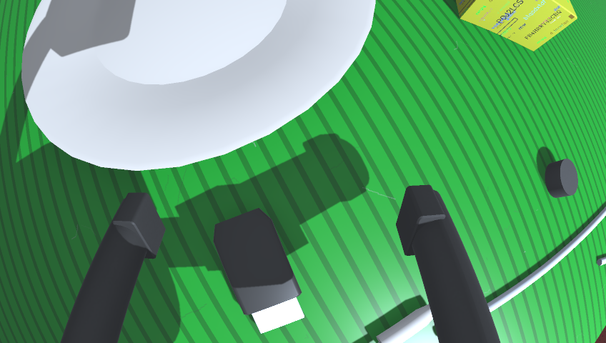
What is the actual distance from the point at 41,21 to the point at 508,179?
11.23 inches

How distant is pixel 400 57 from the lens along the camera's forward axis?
140mm

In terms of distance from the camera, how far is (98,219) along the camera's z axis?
0.111m

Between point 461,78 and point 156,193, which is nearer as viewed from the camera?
point 156,193

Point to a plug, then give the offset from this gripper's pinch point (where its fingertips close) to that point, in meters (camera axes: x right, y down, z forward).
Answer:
(406, 326), offset (0.054, 0.053, 0.010)

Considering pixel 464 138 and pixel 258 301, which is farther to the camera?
pixel 464 138

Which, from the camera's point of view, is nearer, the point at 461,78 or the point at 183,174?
the point at 183,174

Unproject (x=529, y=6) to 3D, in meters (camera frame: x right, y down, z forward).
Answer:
(0.137, -0.100, 0.119)

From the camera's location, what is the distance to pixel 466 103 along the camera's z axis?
139 millimetres

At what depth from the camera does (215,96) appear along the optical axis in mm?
115

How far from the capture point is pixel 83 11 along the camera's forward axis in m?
0.121

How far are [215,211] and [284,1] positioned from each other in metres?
0.110

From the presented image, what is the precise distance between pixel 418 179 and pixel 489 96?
0.074m

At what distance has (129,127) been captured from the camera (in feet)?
0.349

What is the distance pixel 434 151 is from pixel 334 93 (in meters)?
0.056

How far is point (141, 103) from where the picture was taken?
114 millimetres

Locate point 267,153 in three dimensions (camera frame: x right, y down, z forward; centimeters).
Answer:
(-1.5, -0.8, 12.4)

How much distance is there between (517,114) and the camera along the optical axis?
14.3 centimetres

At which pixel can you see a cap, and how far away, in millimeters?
(561,179), 124 millimeters
